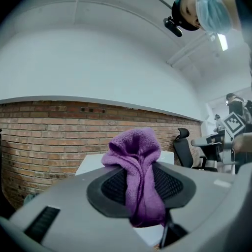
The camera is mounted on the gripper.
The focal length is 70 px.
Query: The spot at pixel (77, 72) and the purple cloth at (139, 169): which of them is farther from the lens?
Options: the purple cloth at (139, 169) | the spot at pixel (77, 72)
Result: the spot at pixel (77, 72)
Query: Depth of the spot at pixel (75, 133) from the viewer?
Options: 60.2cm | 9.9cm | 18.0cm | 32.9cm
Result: 60.2cm
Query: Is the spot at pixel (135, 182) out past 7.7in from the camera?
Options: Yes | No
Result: No
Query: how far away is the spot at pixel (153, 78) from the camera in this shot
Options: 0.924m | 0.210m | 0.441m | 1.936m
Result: 0.924m
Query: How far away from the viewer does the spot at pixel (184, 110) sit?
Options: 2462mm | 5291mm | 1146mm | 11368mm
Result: 1146mm
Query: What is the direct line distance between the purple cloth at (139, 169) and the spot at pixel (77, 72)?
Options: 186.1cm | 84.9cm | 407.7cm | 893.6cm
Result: 84.9cm
